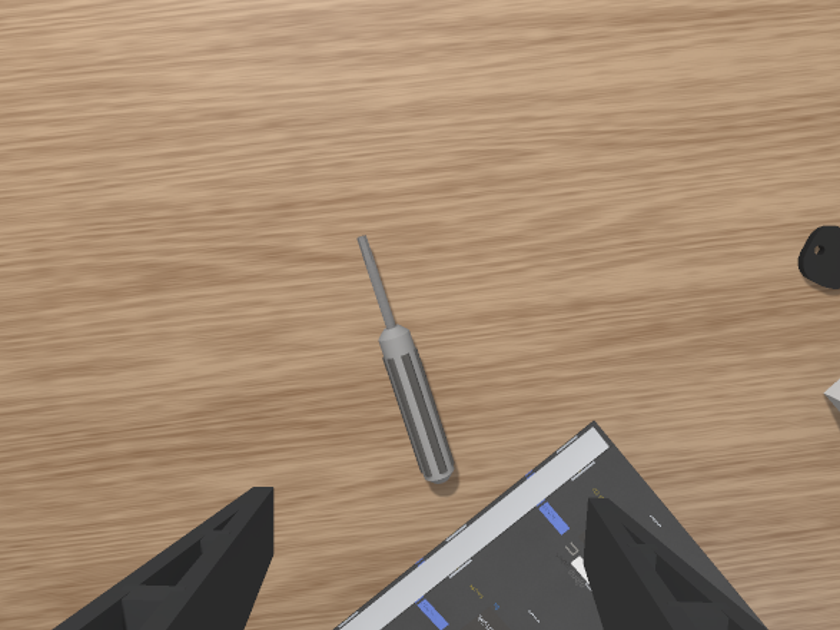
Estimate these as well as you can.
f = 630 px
Operator: What's the fingertip-to-target distance if the target is the screwdriver located at (x=409, y=385)?
Robot: About 9.9 centimetres
Operator: Side offset from my fingertips to the surface at (x=824, y=467)?
Robot: 15.8 centimetres to the right
Operator: Sighting down the gripper, is the surface at (x=361, y=473) within 3 centimetres of that line?
Robot: No
Operator: How far must you still advance to be level with the surface at (x=361, y=473)?
Robot: About 11.1 centimetres
